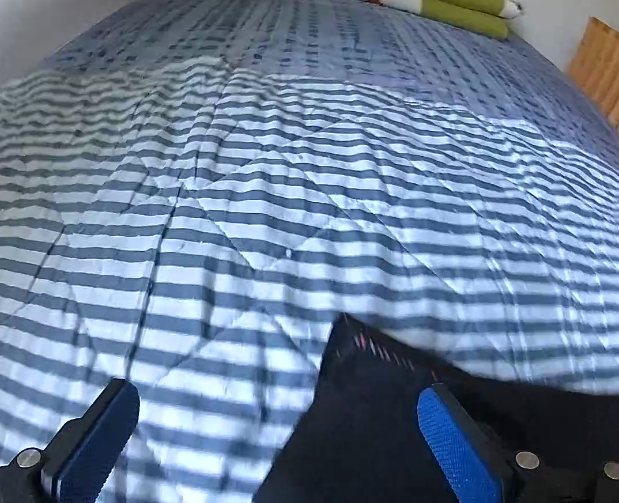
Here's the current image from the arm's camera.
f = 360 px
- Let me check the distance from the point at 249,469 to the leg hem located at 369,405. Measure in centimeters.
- 7.7 cm
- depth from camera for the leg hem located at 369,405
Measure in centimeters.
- 18.9 cm
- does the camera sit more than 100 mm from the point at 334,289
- yes
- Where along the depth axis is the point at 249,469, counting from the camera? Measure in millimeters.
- 162 mm
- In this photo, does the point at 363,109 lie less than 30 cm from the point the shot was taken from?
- no
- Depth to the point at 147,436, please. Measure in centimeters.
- 16.2 cm
